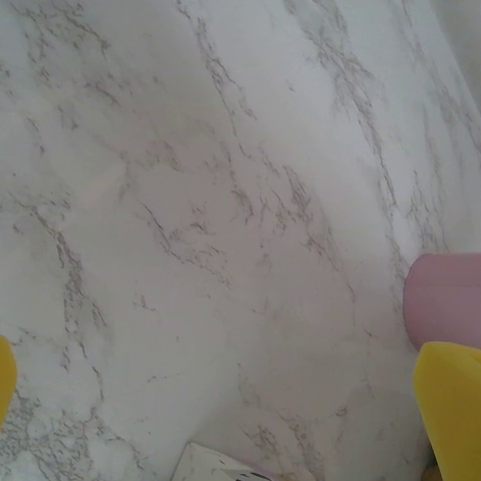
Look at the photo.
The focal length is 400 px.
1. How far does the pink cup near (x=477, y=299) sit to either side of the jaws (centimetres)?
right by 21.9cm
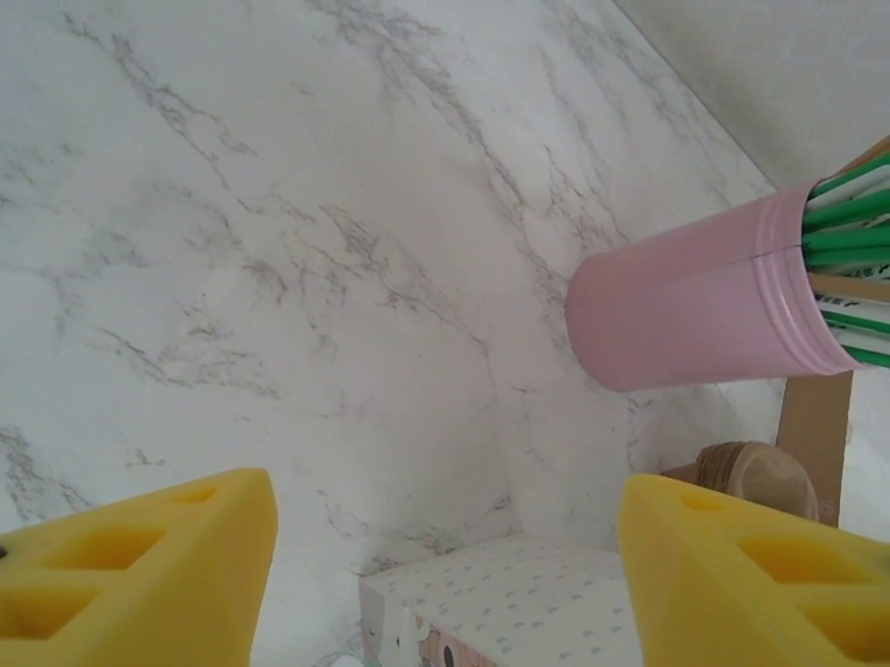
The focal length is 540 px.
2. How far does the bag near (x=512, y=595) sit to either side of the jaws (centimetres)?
right by 2.6cm
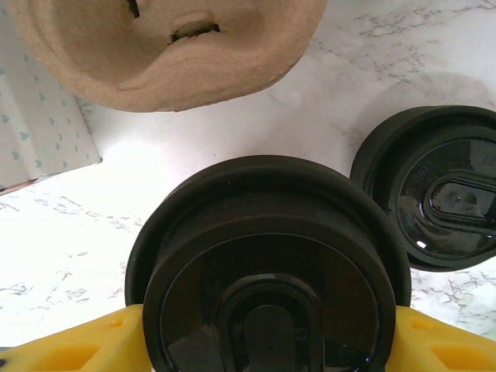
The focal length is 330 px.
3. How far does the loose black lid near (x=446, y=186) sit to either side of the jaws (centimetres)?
right by 8.8cm
